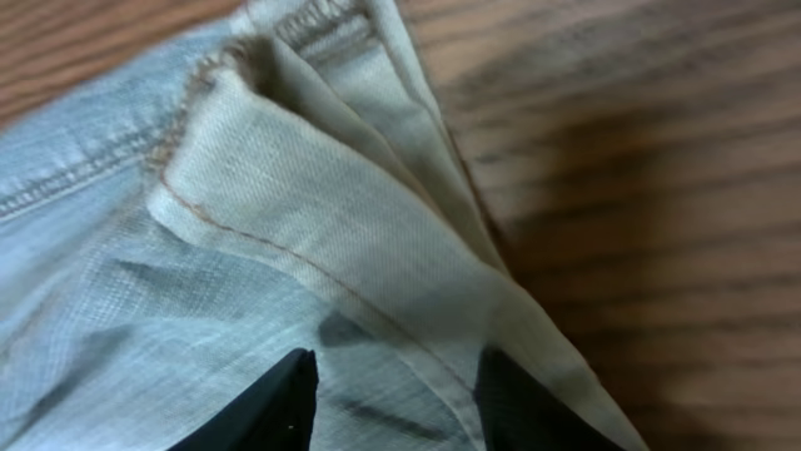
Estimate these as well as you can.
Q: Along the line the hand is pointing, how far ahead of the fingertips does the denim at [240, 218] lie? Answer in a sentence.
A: The remaining forward travel before the fingers are even with the denim at [240, 218] is 1.7 centimetres.
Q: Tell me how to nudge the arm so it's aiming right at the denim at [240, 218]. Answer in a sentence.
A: The alignment correction needed for the denim at [240, 218] in the gripper's own frame is 3.7 centimetres left and 3.2 centimetres up.
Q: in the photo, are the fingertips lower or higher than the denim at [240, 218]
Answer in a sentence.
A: In the photo, the fingertips appear lower than the denim at [240, 218].
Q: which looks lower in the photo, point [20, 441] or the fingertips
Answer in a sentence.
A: In the photo, point [20, 441] appears lower than the fingertips.
